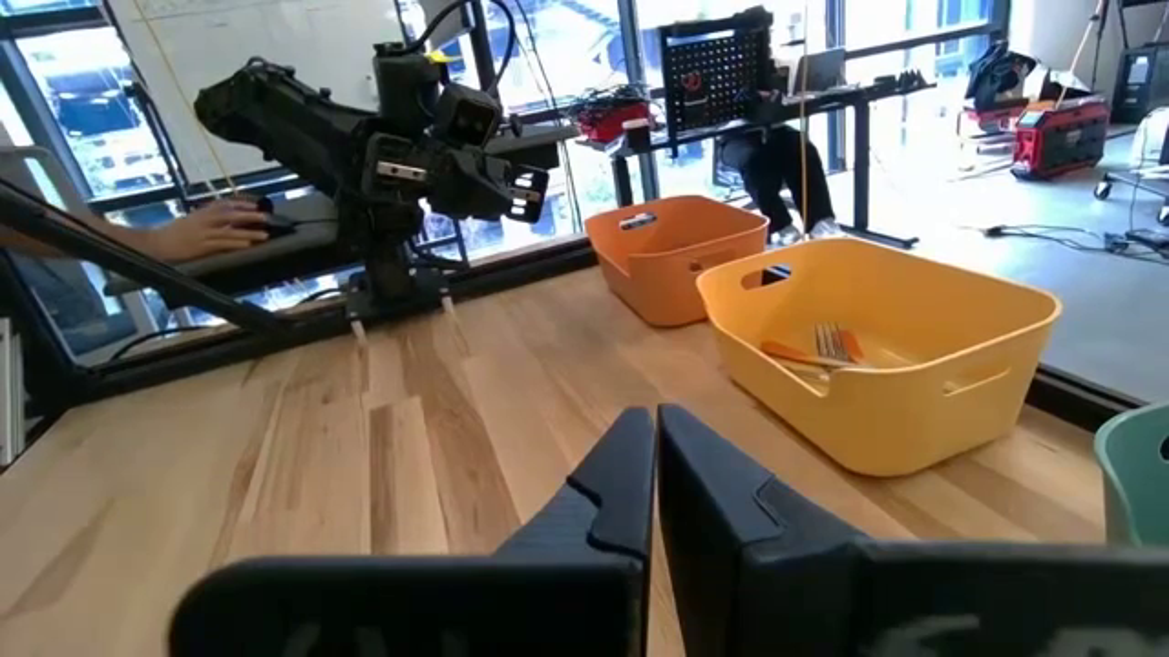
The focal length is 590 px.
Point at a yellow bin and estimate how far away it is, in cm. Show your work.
Pixel: (947, 325)
Opposite edges: (709, 314), (1021, 401)
Size in the image = sqrt((1021 - 709)^2 + (401 - 314)^2) = 324 px
True size ≈ 20.9 cm
Depth = focal length * true size / size in the image = 590 * 20.9 / 324 = 38.1 cm
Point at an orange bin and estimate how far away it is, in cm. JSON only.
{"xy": [667, 230], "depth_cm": 71.6}
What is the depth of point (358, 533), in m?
0.364
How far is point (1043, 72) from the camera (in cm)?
401.0
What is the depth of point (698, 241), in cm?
69.7
